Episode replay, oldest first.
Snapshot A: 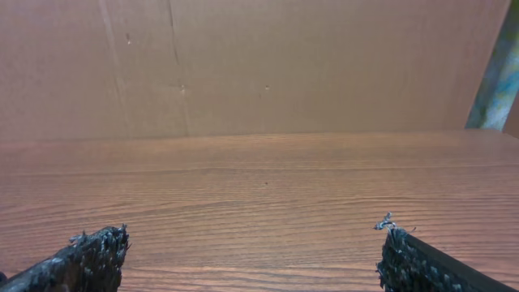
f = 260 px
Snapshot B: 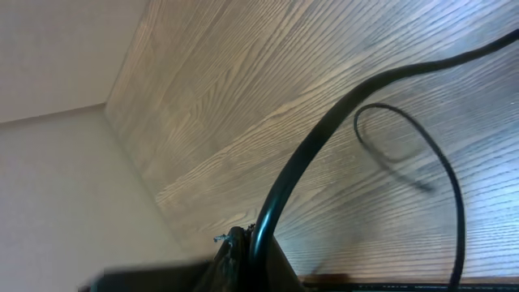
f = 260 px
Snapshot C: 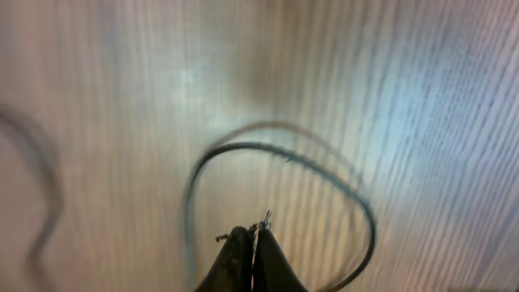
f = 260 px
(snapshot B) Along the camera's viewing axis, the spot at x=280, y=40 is four hundred twenty-nine millimetres out.
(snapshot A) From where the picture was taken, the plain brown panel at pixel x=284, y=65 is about five hundred seventy-four millimetres away.
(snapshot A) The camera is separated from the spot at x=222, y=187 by four hundred forty-six millimetres.
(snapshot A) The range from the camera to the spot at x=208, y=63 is five hundred seventy-four millimetres.
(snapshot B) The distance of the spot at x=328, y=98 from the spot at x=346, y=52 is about seventy-two millimetres.
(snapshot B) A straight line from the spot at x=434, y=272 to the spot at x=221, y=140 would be four hundred sixty-two millimetres long.
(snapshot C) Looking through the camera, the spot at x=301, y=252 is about two hundred thirty-nine millimetres away.
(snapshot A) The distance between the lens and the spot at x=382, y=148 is five hundred forty-eight millimetres.
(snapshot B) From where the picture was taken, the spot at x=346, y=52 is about three hundred seventy-one millimetres away.
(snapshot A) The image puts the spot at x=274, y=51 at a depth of five hundred sixty-two millimetres.
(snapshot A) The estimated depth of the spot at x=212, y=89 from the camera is five hundred ninety-eight millimetres.
